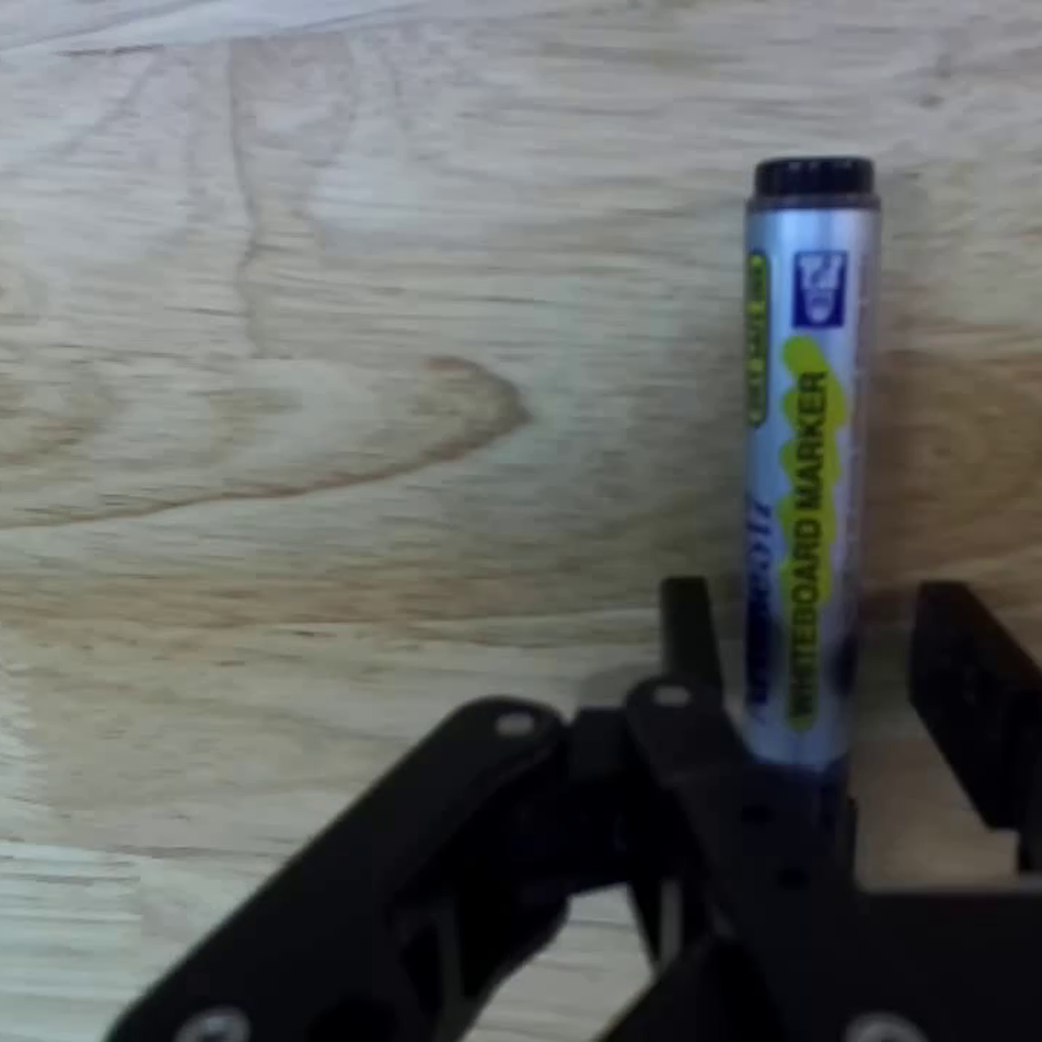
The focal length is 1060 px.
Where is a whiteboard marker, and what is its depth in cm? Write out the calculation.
Position in the image: (806, 450)
Edge pixels: (805, 768), (812, 158)
Span in the image = √((812 - 805)² + (768 - 158)²) = 610 px
Real span ≈ 8.9 cm
Depth = focal length × real span / span in the image = 1060 × 8.9 / 610 = 15.5 cm
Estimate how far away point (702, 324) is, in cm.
16.8
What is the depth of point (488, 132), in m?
0.17
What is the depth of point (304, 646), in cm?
19.9
